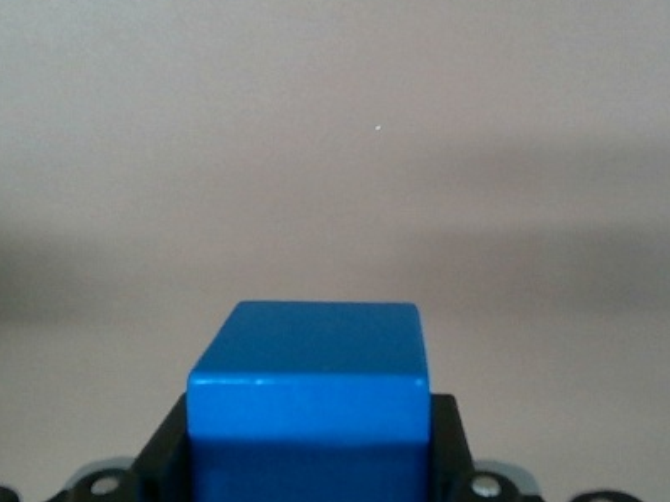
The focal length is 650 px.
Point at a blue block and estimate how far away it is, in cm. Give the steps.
Position in the image: (310, 396)
Opposite edges: (191, 447), (426, 447)
Apparent size = 426 - 191 = 235 px
True size ≈ 4.8 cm
Depth = focal length × true size / apparent size = 650 × 4.8 / 235 = 13.3 cm
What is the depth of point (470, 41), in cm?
40.7
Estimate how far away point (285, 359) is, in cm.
13.8
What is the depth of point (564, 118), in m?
0.416
